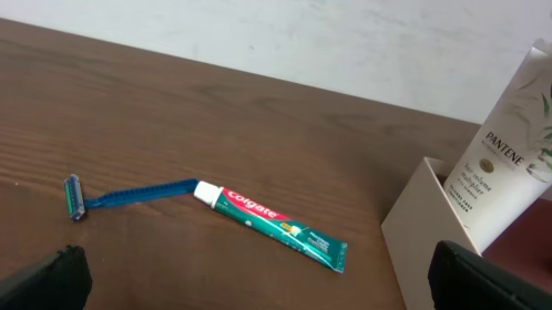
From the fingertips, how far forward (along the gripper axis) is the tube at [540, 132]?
140 millimeters
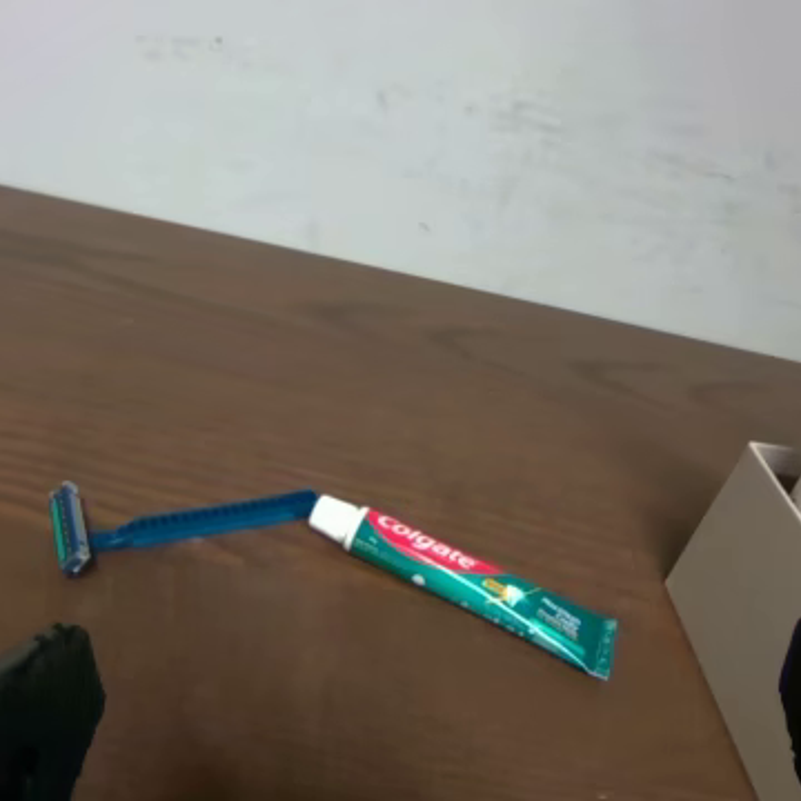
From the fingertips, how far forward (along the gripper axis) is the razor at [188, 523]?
195 millimeters
